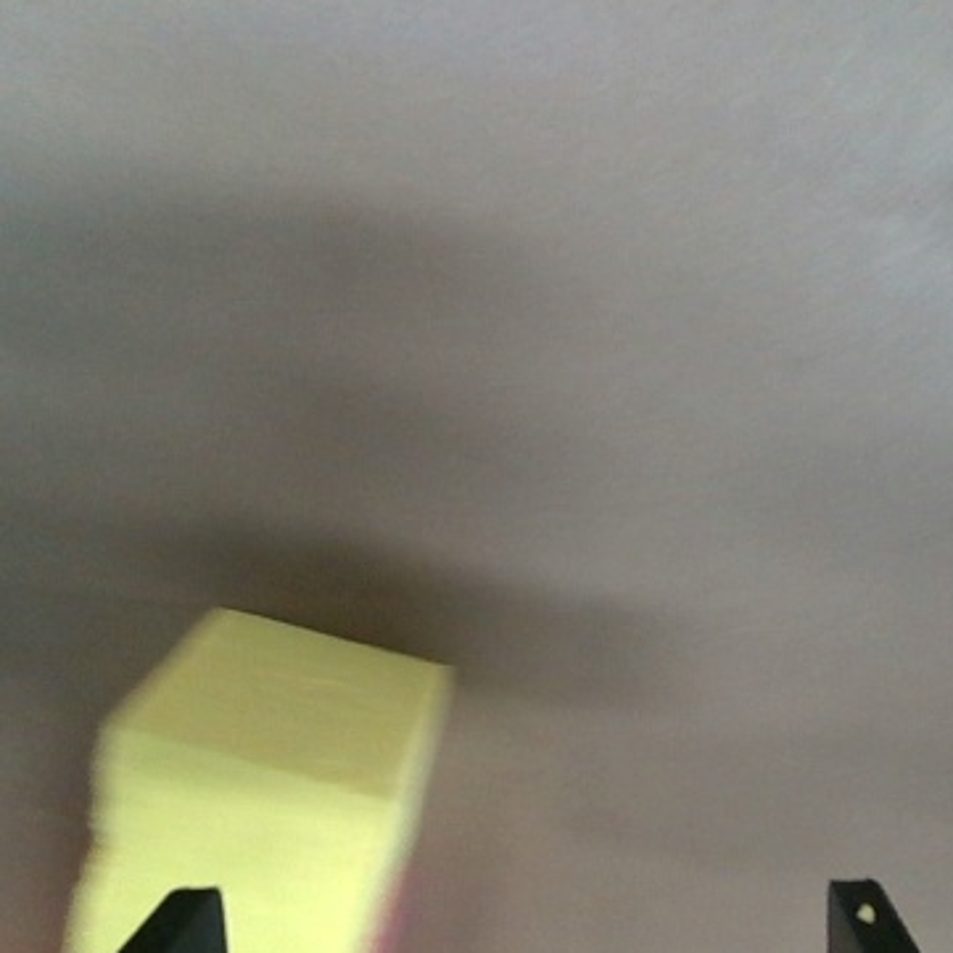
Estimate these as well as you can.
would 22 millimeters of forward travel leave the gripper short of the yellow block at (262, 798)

Yes

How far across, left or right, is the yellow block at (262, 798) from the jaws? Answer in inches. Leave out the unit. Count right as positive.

-2.1

